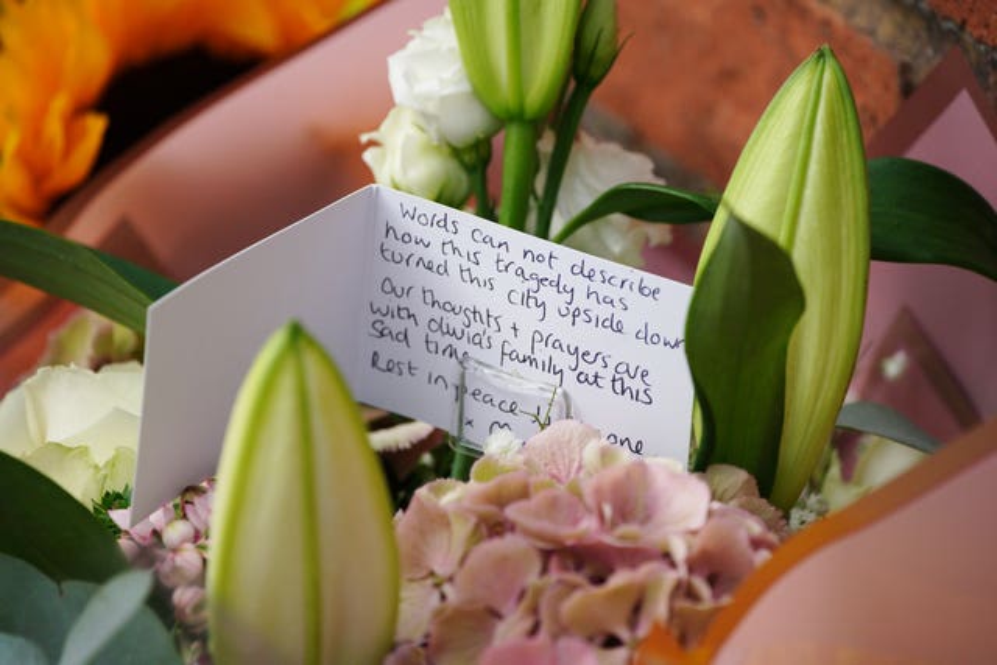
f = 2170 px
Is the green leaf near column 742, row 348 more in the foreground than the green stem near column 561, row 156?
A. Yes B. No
A
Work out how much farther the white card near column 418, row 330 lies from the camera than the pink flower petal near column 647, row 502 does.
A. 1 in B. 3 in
B
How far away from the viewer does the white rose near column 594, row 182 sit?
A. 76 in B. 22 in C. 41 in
B
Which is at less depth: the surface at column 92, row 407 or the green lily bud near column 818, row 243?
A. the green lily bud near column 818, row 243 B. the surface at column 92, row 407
A
